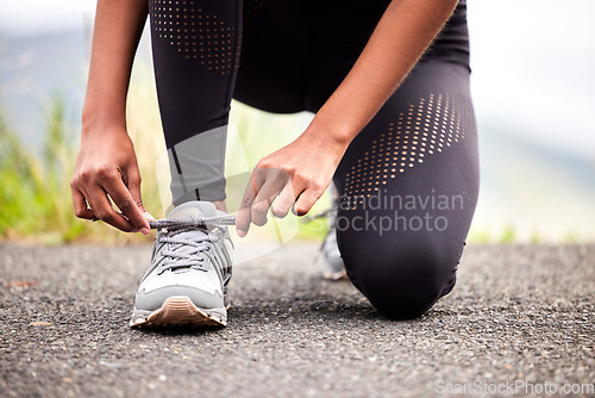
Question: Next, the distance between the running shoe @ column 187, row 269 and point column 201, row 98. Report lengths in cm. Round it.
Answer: 20 cm

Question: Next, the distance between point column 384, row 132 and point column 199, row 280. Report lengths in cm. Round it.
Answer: 30 cm

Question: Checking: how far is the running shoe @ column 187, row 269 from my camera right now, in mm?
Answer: 874 mm

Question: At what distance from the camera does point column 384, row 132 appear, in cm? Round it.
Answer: 100 cm

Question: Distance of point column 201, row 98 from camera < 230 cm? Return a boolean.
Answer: true

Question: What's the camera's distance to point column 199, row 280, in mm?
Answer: 858 mm

